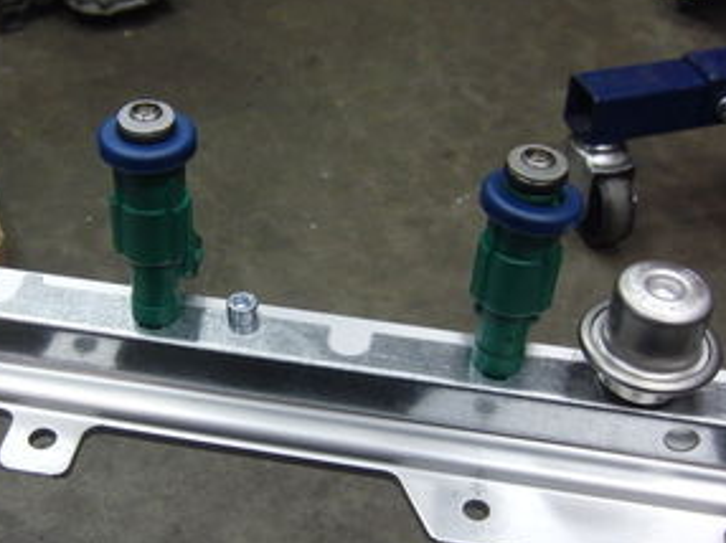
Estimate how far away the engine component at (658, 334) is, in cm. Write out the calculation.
Endpoints: (652, 261), (652, 407)
True size ≈ 3.6 cm
Size in the image = 407 - 261 = 146 px
Focal length ≈ 1130 px
Depth = focal length * true size / size in the image = 1130 * 3.6 / 146 = 27.9 cm
